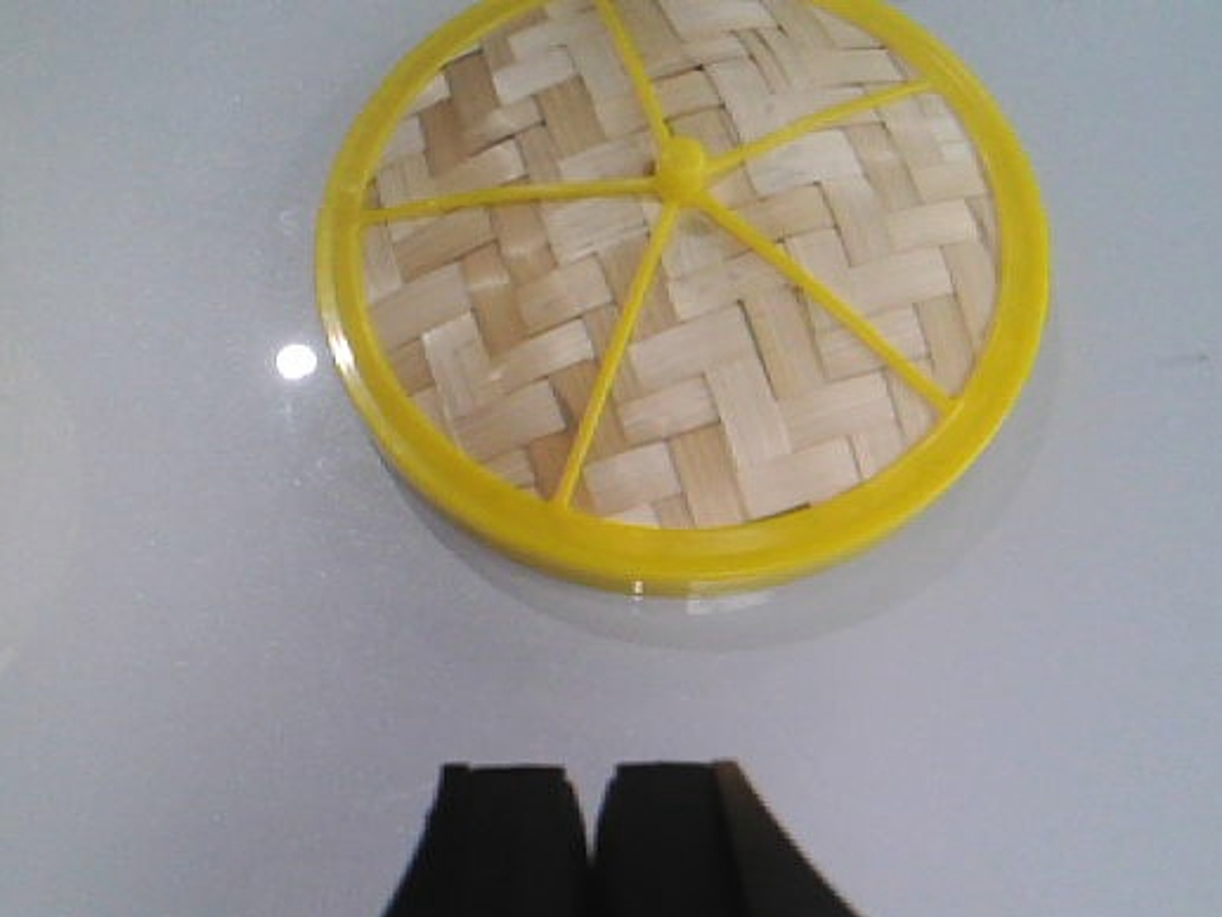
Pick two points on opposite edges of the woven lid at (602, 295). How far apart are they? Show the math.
Real size ≈ 21.4 cm
Edge pixels: (322, 295), (1045, 295)
Size in pixels = 1045 - 322 = 723 px
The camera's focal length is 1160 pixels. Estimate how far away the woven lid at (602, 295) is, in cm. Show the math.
Depth = focal length * real size / size in pixels = 1160 * 21.4 / 723 = 34.3 cm
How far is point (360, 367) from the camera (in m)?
0.341
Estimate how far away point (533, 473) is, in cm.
32.3
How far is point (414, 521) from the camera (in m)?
0.343
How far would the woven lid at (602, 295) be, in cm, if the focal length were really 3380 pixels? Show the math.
Depth = focal length * real size / size in pixels = 3380 * 21.4 / 723 = 100.0 cm
